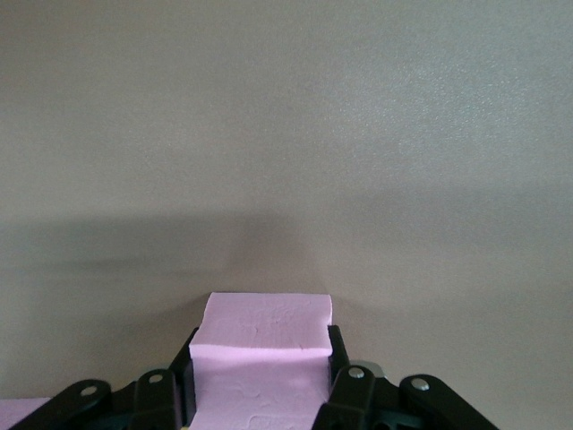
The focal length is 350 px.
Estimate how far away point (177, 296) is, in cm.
18.3
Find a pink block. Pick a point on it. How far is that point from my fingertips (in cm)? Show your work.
Where the fingertips would meet: at (265, 342), depth ≈ 16.4 cm
Pink block: at (261, 348), depth ≈ 12.6 cm
Ahead = object depth - fingertip depth = 12.6 - 16.4 = -3.8 cm
Right of the fingertips ≈ 0.1 cm
Down from the fingertips ≈ -1.1 cm
Total distance = √(ahead² + right² + down²) = √((-3.8)² + 0.1² + (-1.1)²) = 4.0 cm
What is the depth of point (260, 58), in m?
0.17
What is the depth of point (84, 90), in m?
0.17
